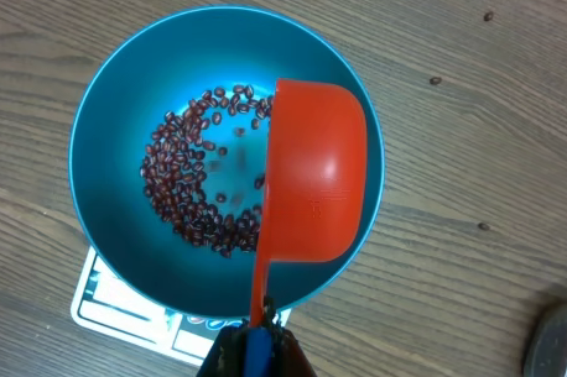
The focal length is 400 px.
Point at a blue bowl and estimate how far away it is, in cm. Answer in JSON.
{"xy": [217, 45], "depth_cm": 23.9}
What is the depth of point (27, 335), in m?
0.305
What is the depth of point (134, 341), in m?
0.296
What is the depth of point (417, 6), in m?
0.324
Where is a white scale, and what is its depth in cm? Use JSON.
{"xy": [113, 310], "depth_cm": 29.3}
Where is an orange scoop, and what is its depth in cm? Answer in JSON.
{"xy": [316, 165], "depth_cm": 10.6}
